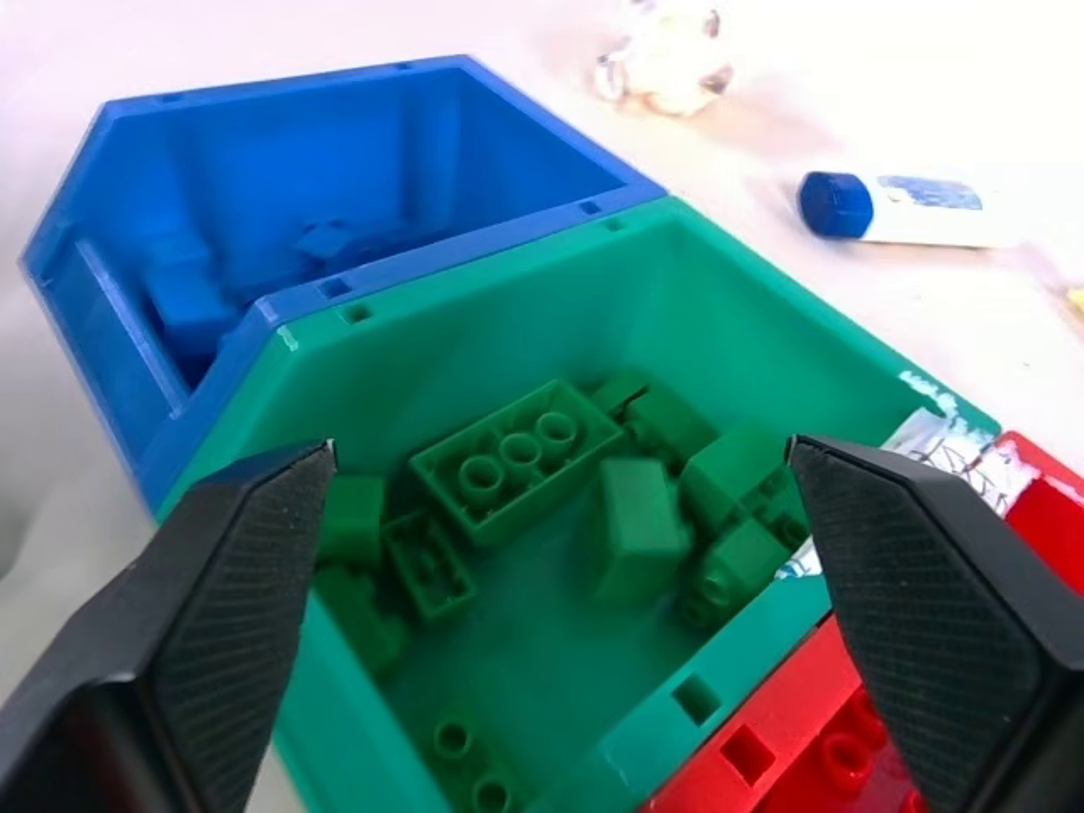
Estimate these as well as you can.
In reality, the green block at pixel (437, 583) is 1.6cm wide.
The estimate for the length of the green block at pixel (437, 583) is 2.9cm.
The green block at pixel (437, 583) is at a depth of 18.0cm.
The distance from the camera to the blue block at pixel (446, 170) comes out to 27.9cm.
